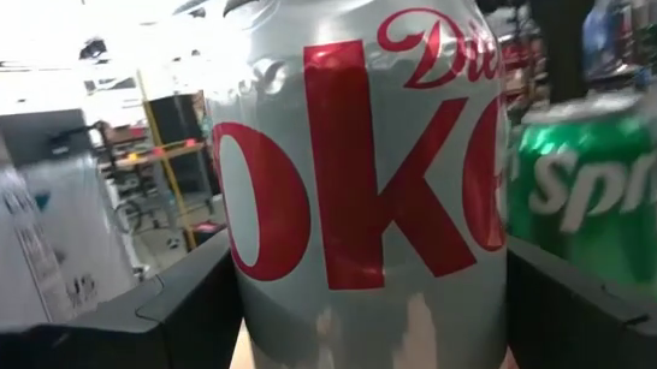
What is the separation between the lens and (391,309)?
0.228 ft

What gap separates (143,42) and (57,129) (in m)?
2.212

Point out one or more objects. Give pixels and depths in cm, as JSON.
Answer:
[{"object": "green Sprite can", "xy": [589, 197], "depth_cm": 19.0}]

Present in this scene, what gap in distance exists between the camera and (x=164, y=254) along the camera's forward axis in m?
3.371

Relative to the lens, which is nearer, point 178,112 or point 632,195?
point 632,195

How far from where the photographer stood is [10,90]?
13.715 ft

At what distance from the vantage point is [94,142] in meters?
3.047

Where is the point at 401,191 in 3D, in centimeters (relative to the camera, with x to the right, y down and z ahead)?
(1.2, 0.1, 6.6)

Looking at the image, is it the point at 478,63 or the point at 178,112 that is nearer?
the point at 478,63

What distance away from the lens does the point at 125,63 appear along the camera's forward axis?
14.866 ft

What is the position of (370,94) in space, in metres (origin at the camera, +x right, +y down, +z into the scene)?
(0.007, -0.014, 0.062)

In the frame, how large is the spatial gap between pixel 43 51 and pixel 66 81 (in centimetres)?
36.2

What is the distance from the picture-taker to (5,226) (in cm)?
14.4

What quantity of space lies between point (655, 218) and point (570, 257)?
44 mm

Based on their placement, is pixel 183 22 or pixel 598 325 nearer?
pixel 598 325

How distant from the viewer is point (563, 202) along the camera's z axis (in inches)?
7.76

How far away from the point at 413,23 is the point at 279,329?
0.198 ft

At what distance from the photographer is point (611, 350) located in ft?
0.204
